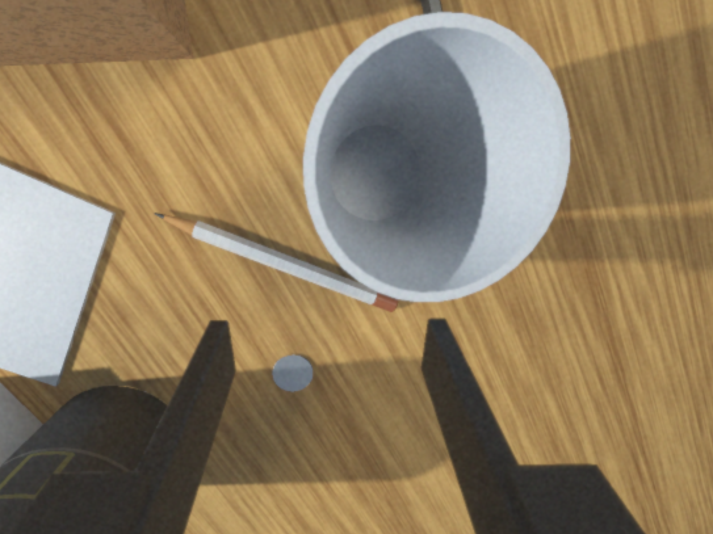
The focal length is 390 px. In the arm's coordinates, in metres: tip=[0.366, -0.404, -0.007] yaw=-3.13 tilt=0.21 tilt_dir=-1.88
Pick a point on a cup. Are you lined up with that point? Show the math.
Cup: at (436, 156)
Where the gripper would land: (317, 278)
Offset right in the picture ≈ 0.054 m
Offset up in the picture ≈ 0.058 m
Picture right, in the arm's axes = (cos(yaw), sin(yaw)) = (cos(-3.13), sin(-3.13)) = (-1.000, -0.012)
Picture up, in the arm's axes = (-sin(yaw), cos(yaw)) = (0.012, -1.000)
Move = offset right * picture right + offset up * picture up = 0.054 * (-1.000, -0.012) + 0.058 * (0.012, -1.000) = (-0.053, -0.059) m
Goal = tip + move = (0.366, -0.404) + (-0.053, -0.059) = (0.313, -0.463) m
Distance to move = sqrt((-0.053)^2 + (-0.059)^2) = 0.079 m
Lined up (within 0.02 m)? 0.079 >= 0.02, so no
